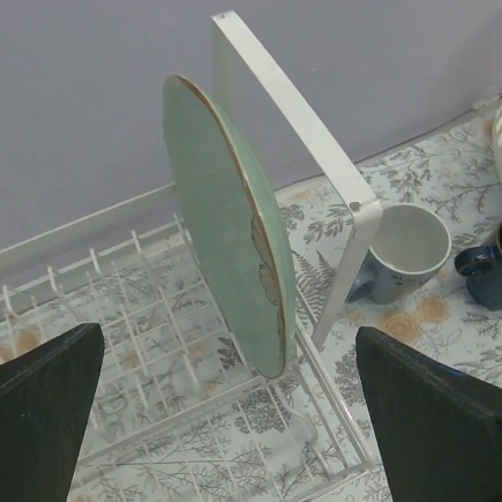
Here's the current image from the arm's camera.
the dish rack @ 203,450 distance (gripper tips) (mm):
269
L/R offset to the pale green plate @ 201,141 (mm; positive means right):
-17
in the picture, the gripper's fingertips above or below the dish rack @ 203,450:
above
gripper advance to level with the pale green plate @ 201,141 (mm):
146
